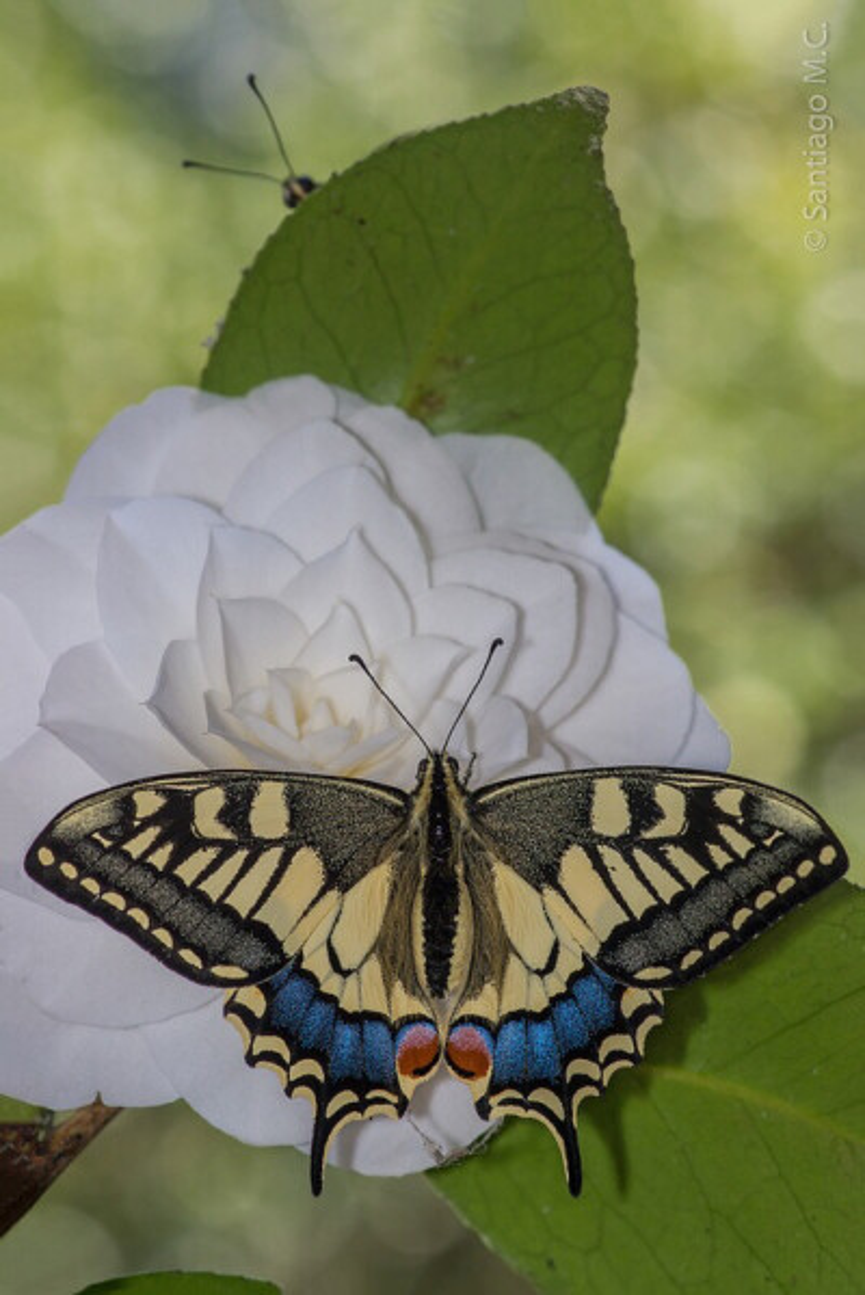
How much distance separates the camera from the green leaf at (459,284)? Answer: Roughly 214 millimetres.
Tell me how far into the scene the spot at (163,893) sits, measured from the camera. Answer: Looks like 188 millimetres.
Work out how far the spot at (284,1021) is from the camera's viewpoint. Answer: The camera is 190 millimetres from the spot at (284,1021).
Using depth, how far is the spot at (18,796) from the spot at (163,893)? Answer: 16 millimetres or so.
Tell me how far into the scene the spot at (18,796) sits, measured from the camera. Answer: About 193 millimetres from the camera.
